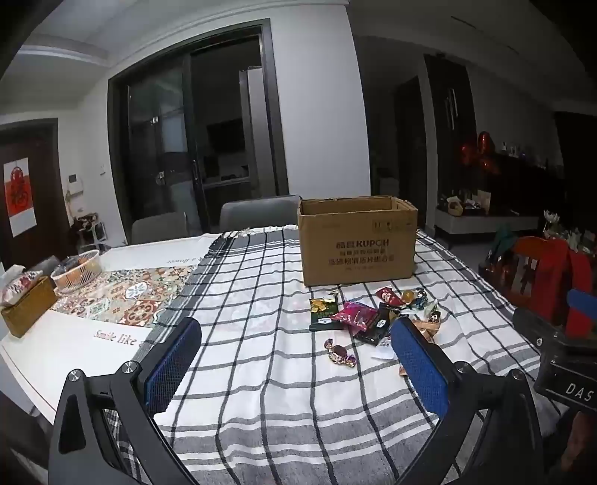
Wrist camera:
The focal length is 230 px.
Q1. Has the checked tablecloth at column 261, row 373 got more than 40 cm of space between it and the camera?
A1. Nope.

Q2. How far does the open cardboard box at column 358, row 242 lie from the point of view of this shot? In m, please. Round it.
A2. From the lens, the open cardboard box at column 358, row 242 is about 0.42 m away.

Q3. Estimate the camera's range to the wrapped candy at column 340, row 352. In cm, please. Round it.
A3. The wrapped candy at column 340, row 352 sits 28 cm from the camera.

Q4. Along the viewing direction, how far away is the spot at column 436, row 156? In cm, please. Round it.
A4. The distance between the lens and the spot at column 436, row 156 is 212 cm.

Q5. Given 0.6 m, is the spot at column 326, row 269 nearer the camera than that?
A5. Yep.

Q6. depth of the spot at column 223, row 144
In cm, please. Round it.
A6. The spot at column 223, row 144 has a depth from the camera of 292 cm.

